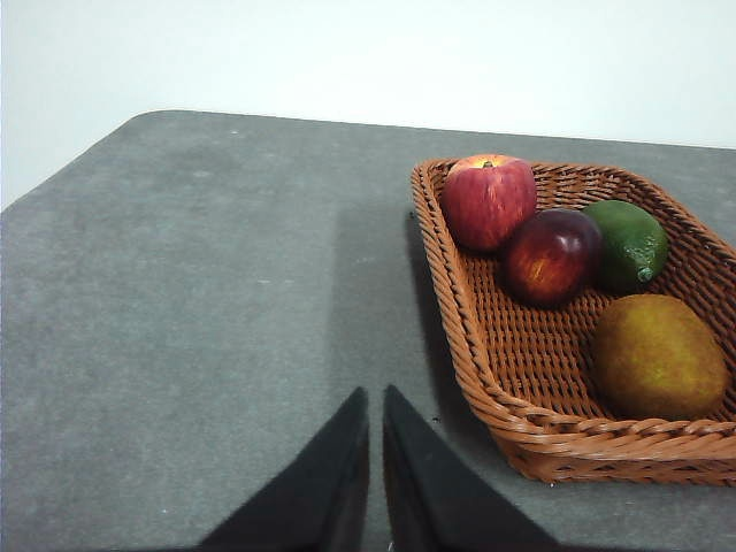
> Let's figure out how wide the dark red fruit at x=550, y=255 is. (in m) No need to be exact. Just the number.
0.07
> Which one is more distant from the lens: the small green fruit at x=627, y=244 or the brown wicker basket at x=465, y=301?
small green fruit
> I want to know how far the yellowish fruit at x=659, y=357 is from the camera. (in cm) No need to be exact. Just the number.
25
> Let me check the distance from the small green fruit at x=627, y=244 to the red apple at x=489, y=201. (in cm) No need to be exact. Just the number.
9
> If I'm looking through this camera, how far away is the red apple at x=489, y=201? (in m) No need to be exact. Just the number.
0.36
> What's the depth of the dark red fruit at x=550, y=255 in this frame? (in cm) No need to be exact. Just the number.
32
